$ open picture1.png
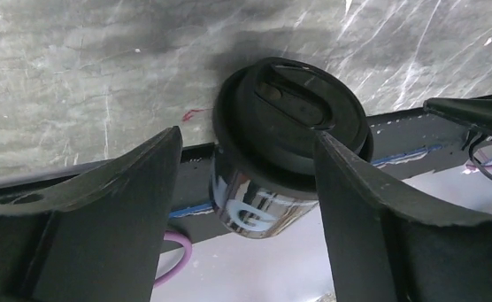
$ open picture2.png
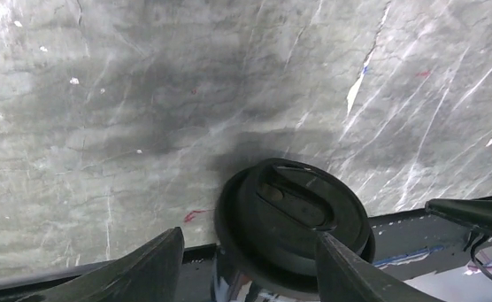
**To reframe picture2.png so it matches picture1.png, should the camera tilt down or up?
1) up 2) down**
2) down

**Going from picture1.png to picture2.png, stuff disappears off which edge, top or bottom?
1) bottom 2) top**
1) bottom

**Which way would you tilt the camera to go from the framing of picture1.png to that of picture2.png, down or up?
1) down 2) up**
2) up

